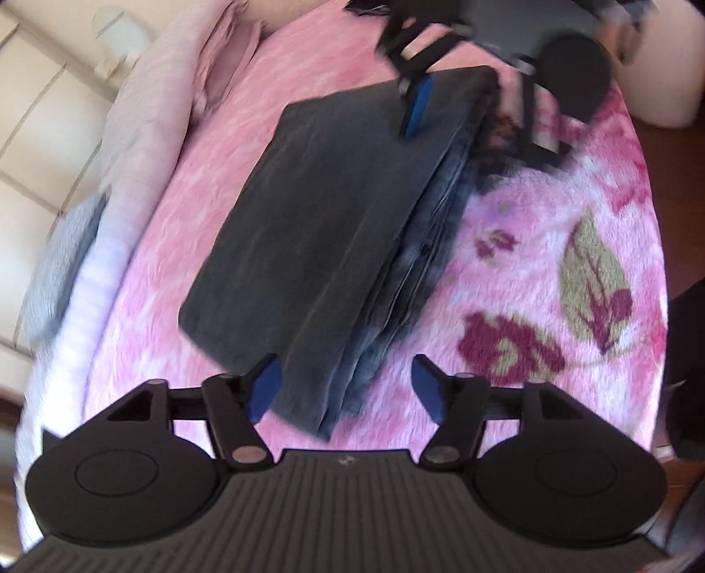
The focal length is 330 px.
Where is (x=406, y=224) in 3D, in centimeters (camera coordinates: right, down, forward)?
(3.4, -4.1, 19.4)

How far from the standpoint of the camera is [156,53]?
600 millimetres

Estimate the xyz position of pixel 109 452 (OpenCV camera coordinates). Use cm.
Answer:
(-5.4, 3.6, 5.1)

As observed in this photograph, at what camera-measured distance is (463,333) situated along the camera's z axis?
0.582ft

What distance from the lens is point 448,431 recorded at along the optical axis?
0.230ft

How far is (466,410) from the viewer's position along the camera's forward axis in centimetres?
7.8

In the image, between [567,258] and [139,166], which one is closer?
[567,258]

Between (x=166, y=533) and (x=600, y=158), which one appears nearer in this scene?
(x=166, y=533)

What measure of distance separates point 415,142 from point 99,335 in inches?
26.97

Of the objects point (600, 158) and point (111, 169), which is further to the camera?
point (111, 169)

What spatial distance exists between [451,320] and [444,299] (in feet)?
0.05

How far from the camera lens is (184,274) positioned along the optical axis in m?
0.43

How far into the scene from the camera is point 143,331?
0.46m

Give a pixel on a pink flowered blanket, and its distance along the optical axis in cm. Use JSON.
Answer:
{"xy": [551, 211], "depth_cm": 16.8}

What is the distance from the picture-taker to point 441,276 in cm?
19.9

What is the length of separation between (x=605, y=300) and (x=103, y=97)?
2.28 metres

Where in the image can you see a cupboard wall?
(35, 145)

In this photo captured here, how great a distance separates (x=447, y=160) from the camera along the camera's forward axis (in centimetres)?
20.0

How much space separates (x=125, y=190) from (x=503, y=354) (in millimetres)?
779
